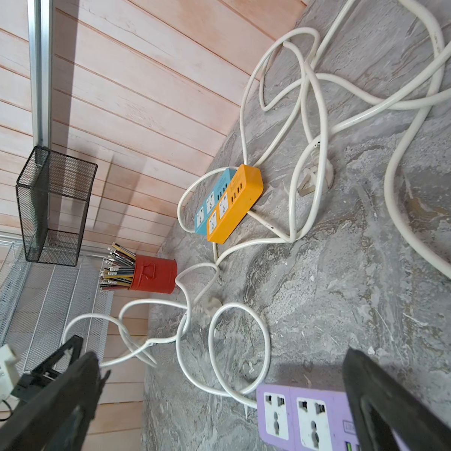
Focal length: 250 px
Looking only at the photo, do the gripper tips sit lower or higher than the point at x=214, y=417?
Higher

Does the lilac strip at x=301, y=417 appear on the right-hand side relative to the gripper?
Yep

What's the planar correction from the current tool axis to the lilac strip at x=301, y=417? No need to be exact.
Right by 7 centimeters, down by 17 centimeters

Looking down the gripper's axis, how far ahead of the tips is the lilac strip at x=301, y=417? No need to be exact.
7 centimeters

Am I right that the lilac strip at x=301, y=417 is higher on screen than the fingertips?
Nope

